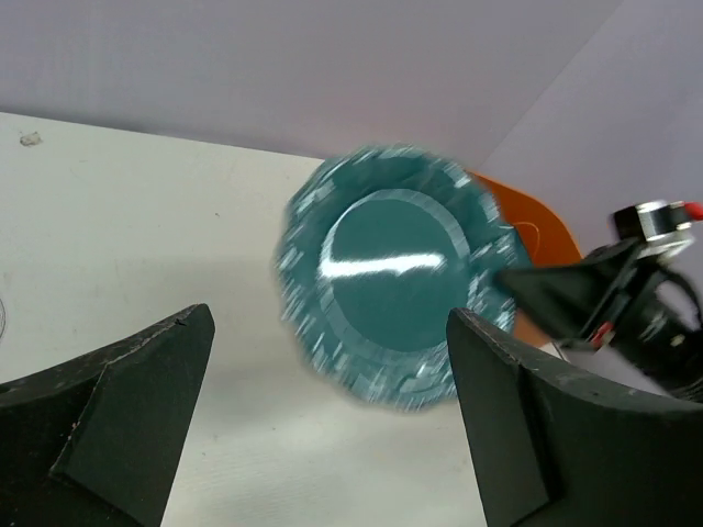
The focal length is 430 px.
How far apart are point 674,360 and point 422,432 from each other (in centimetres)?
32.0

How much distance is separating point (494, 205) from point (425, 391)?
0.159 meters

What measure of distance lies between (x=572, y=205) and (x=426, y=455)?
0.587 metres

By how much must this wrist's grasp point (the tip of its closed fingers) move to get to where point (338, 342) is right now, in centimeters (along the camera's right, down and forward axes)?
(0.2, 3.5, 15.3)

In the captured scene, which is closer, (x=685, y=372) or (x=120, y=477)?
(x=120, y=477)

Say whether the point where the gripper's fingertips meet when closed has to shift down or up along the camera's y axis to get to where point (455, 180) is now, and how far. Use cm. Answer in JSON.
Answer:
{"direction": "up", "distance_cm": 8.7}

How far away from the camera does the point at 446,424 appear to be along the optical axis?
0.596m

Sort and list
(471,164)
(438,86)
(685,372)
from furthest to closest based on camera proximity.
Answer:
(471,164), (438,86), (685,372)

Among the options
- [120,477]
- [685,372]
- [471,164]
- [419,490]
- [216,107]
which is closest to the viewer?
[120,477]

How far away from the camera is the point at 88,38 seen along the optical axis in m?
0.559

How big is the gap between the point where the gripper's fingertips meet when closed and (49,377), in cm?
8.4

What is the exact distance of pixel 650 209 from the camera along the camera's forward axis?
37.0cm

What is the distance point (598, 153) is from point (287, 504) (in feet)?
2.625

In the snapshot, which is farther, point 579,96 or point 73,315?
point 579,96

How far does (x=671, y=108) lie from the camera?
70.9 centimetres

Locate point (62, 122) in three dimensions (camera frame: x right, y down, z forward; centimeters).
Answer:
(-41.3, -21.3, 62.7)

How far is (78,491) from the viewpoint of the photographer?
0.254 ft

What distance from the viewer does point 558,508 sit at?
7.6 cm

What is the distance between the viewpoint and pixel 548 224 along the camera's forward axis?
781 mm

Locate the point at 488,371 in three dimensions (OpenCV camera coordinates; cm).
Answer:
(3.6, 2.6, 10.7)

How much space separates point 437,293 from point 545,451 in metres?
0.265

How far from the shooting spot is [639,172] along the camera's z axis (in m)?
0.749

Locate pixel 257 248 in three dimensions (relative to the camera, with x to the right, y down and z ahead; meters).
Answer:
(-0.127, -0.028, 0.643)

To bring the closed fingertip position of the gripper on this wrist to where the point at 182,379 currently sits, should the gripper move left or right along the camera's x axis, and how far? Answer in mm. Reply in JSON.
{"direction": "left", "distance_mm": 41}

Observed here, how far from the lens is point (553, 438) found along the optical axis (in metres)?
0.074

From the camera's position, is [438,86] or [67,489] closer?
[67,489]

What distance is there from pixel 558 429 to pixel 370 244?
0.257 meters
